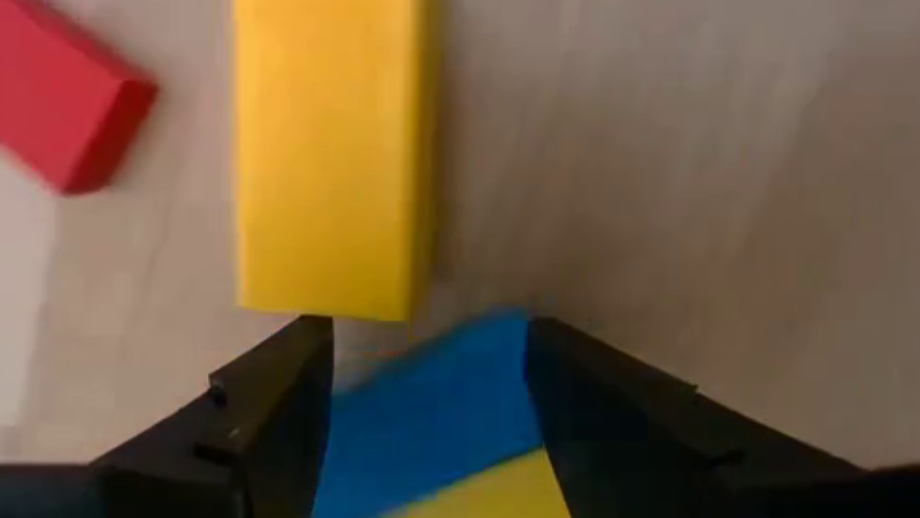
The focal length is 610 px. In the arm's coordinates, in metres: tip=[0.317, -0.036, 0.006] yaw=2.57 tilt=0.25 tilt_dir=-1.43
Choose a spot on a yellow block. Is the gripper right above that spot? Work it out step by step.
Yellow block: pixel (333, 122)
Where the gripper would land: (443, 331)
Error right in the picture ≈ -0.016 m
Error up in the picture ≈ 0.040 m
Picture right, in the arm's axes = (cos(yaw), sin(yaw)) = (cos(2.57), sin(2.57)) = (-0.841, 0.541)
Picture up, in the arm's axes = (-sin(yaw), cos(yaw)) = (-0.541, -0.841)
Move = error right × picture right + error up × picture up = -0.016 × (-0.841, 0.541) + 0.040 × (-0.541, -0.841) = (-0.008, -0.042) m
Goal = tip + move = (0.317, -0.036) + (-0.008, -0.042) = (0.309, -0.078) m
Distance to move = √((-0.008)² + (-0.042)²) = 0.043 m
Lined up (within 0.02 m)? 0.043 ≥ 0.02, so no
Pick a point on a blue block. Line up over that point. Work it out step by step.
Blue block: pixel (423, 417)
Where the gripper would land: (443, 331)
Error right in the picture ≈ -0.004 m
Error up in the picture ≈ -0.016 m
Picture right, in the arm's axes = (cos(yaw), sin(yaw)) = (cos(2.57), sin(2.57)) = (-0.841, 0.541)
Picture up, in the arm's axes = (-sin(yaw), cos(yaw)) = (-0.541, -0.841)
Move = error right × picture right + error up × picture up = -0.004 × (-0.841, 0.541) + (-0.016) × (-0.541, -0.841) = (0.012, 0.011) m
Goal = tip + move = (0.317, -0.036) + (0.012, 0.011) = (0.329, -0.025) m
Distance to move = √(0.012² + 0.011²) = 0.016 m
Lined up before moving (within 0.02 m)? 0.016 < 0.02, so yes
